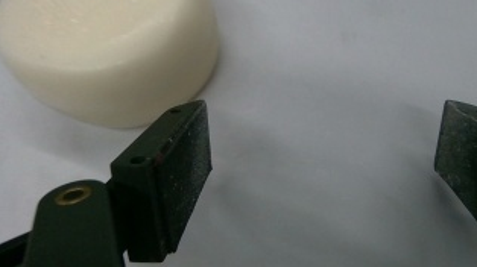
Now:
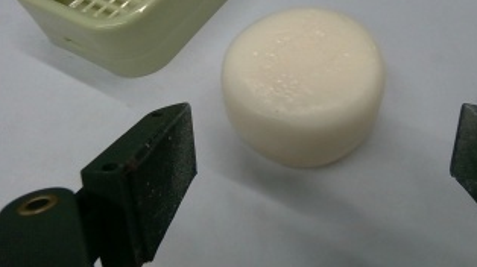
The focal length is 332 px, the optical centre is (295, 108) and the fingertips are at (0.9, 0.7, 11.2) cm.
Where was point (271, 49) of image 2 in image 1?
out of view
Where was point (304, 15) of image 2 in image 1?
out of view
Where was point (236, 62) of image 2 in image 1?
[7, 5]
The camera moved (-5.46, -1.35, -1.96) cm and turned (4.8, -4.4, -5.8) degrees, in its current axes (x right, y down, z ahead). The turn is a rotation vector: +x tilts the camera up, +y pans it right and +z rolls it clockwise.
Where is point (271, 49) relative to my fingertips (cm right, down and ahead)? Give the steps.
Match in image 1: out of view, so can't triangulate
Depth ≈ 13.2 cm
Right of the camera = (x - centre x) · depth / focal length = (271 - 295) · 13.2 / 332 = -1.0 cm
Down from the camera = (y - centre y) · depth / focal length = (49 - 108) · 13.2 / 332 = -2.3 cm
Offset = (right, down, depth) - fingertips = (-1.0, -2.3, 13.2) - (0.9, 0.7, 11.2) = (-1.9, -3.0, 2.0) cm
Between the fingers? no
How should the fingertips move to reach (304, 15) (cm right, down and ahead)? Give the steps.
Match in image 1: out of view, so can't triangulate
Depth ≈ 14.1 cm
Right of the camera = (x - centre x) · depth / focal length = (304 - 295) · 14.1 / 332 = 0.4 cm
Down from the camera = (y - centre y) · depth / focal length = (15 - 108) · 14.1 / 332 = -3.9 cm
Offset = (right, down, depth) - fingertips = (0.4, -3.9, 14.1) - (0.9, 0.7, 11.2) = (-0.5, -4.6, 2.9) cm
Between the fingers? no
